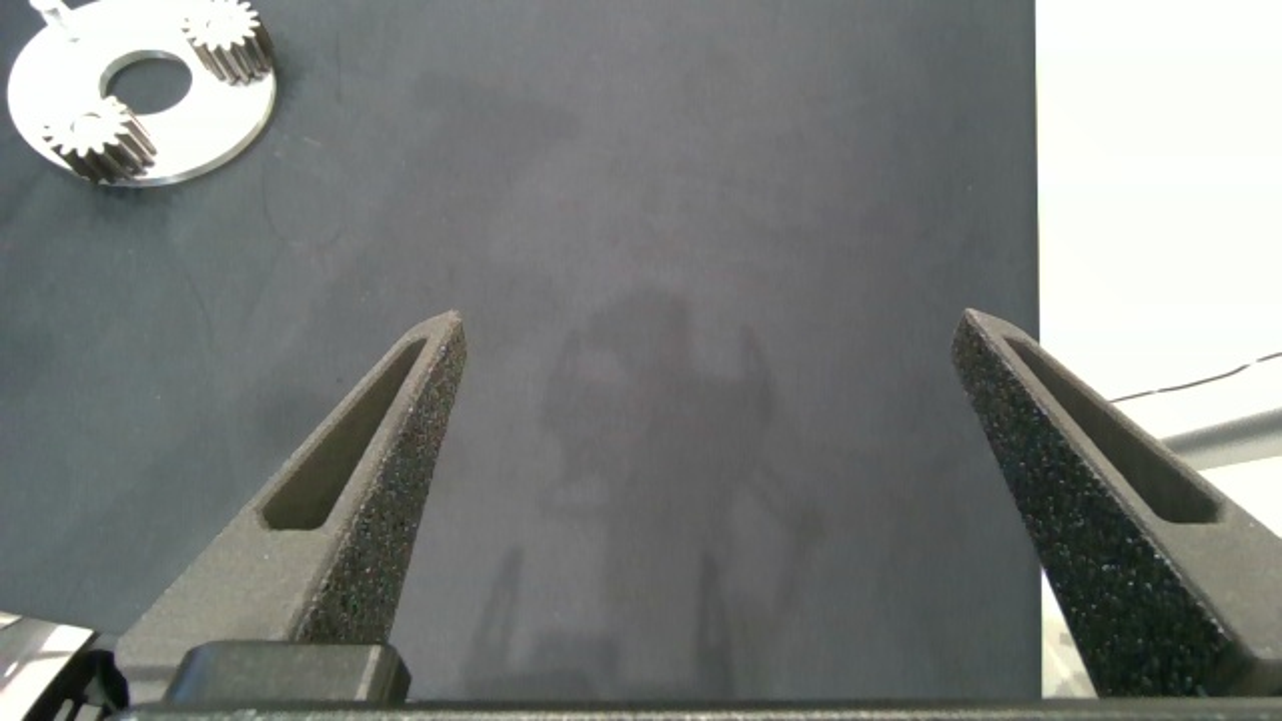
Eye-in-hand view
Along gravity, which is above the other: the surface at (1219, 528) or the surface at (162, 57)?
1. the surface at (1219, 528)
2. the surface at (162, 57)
1
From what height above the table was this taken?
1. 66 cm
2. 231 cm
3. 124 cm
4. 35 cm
4
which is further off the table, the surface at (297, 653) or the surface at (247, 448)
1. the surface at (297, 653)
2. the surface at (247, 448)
1
